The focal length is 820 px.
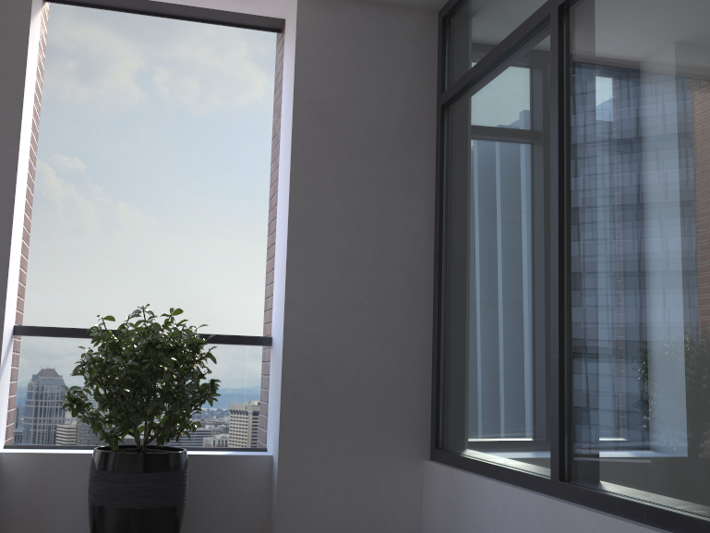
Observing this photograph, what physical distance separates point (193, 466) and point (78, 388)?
0.75m

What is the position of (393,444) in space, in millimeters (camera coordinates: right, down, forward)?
(195, 900, 4141)

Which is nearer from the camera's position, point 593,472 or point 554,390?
point 593,472

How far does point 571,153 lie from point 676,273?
78cm

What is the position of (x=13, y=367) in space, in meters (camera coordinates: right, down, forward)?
(-1.70, 0.50, 4.03)

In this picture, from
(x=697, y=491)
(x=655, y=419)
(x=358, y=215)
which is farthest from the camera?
(x=358, y=215)

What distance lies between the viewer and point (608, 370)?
2732 millimetres

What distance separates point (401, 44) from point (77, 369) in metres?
2.37

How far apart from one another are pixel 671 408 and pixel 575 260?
73cm

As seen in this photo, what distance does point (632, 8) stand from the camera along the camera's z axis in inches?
108

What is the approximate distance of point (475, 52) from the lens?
158 inches

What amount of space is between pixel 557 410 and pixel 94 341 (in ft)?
6.99

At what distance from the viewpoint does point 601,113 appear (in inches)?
113

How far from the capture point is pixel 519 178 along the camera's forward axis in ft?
11.4

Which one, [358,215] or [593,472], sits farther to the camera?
[358,215]

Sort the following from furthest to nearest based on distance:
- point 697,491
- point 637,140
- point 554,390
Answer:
point 554,390 > point 637,140 > point 697,491

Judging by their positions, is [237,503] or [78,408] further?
[237,503]

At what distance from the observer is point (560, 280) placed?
3045mm

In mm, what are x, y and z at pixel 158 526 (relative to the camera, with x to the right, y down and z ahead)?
(-851, 1123, 3524)

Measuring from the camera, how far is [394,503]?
162 inches

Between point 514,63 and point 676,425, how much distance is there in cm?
182

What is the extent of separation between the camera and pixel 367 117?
4.32 m

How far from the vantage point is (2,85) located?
3.85 meters
